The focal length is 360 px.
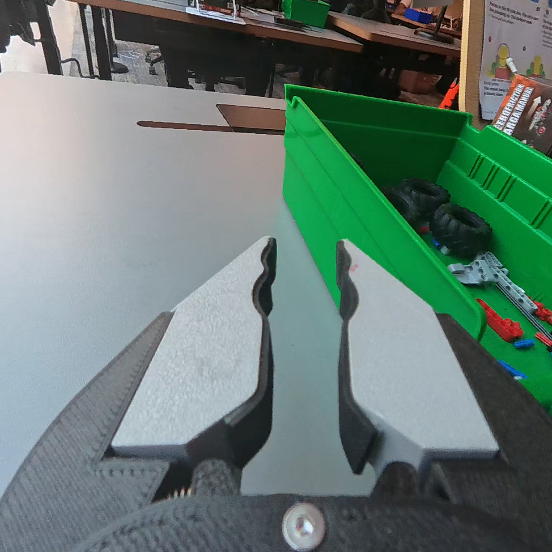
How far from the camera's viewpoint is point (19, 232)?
274 mm

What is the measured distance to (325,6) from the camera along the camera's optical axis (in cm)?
181.6

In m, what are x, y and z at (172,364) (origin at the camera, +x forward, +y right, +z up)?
(0.082, -0.022, -0.020)

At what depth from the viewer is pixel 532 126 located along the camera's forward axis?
416mm

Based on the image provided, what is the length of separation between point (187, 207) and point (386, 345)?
0.926 feet

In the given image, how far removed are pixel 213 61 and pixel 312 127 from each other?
2.027 meters

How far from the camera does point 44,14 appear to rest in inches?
60.26

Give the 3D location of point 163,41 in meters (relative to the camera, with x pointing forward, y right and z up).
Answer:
(1.509, -0.439, 0.947)

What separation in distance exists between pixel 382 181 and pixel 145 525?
394 mm

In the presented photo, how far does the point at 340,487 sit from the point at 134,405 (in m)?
0.133

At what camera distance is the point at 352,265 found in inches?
4.44

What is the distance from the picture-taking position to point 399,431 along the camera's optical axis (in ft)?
0.210

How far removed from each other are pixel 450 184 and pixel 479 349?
365 mm

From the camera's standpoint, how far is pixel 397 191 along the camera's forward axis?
0.346 m

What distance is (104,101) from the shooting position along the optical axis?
1.632 ft

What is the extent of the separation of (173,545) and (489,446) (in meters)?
0.053

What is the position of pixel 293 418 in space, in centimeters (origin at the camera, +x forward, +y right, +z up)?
(19.1, 1.1, -7.6)

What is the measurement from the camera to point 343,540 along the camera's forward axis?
0.048 metres
